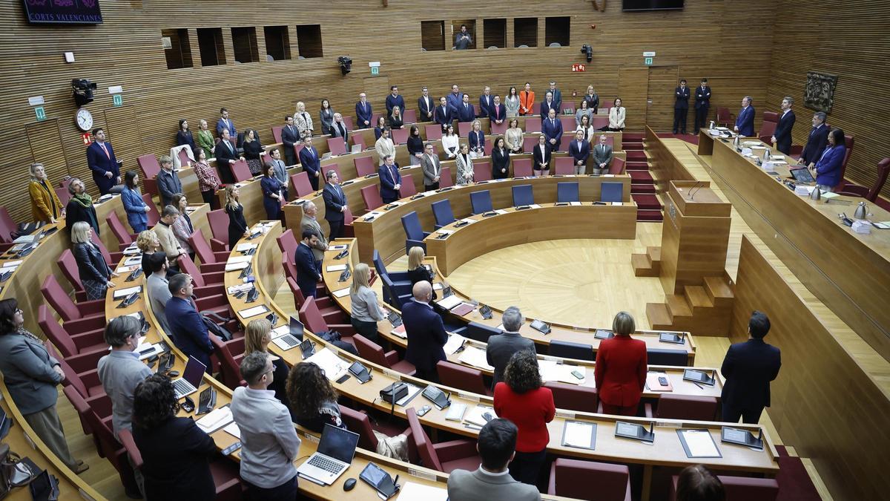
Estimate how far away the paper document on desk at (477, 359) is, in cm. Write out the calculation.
Edge pixels: (457, 357), (493, 368)
Actual span ≈ 35.0 cm
Span in pixels = sqrt((493 - 457)^2 + (368 - 357)^2) = 38 px
Focal length ≈ 590 px
Distance from the camera = focal length * actual span / span in pixels = 590 * 35.0 / 38 = 543.4 cm
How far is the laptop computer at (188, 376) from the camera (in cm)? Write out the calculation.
Edge pixels: (202, 363), (176, 398)
Actual span ≈ 33.6 cm
Span in pixels = sqrt((202 - 176)^2 + (398 - 363)^2) = 44 px
Distance from the camera = focal length * actual span / span in pixels = 590 * 33.6 / 44 = 450.5 cm
